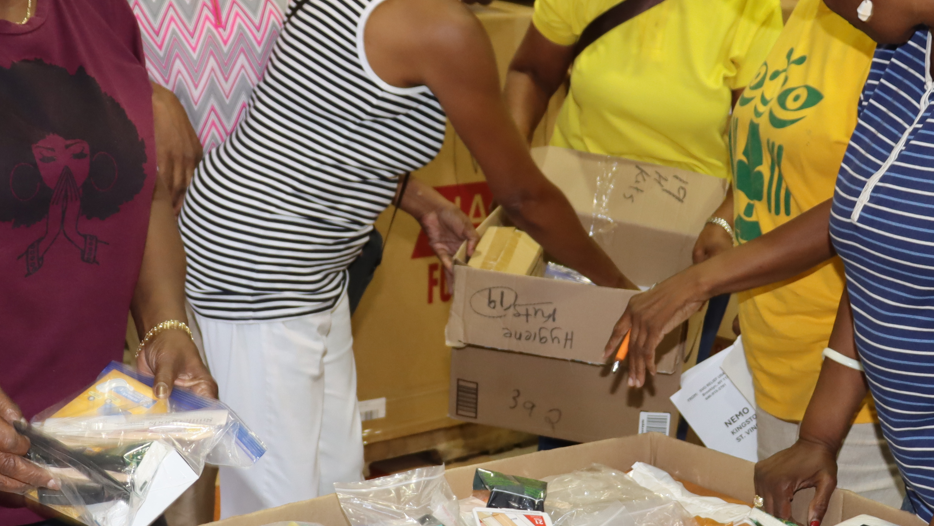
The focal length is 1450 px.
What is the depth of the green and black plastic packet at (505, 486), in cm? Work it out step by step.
Edges: (472, 484), (544, 499)
Real size ~ 7.8 cm
Apparent size = sqrt((544 - 472)**2 + (499 - 484)**2) = 74 px
Depth = focal length * real size / apparent size = 1450 * 7.8 / 74 = 152.8 cm
